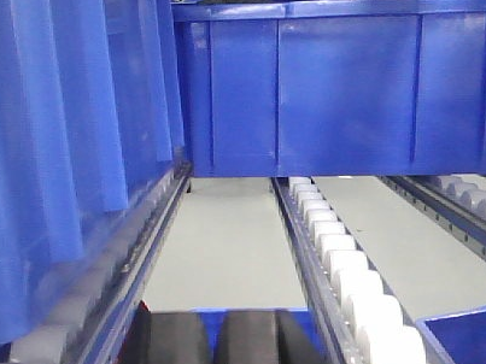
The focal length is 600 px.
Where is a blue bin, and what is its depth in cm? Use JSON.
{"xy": [368, 87], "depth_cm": 59.5}
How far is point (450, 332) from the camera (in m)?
1.173
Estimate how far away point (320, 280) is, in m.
0.378
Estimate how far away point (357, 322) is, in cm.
32.3
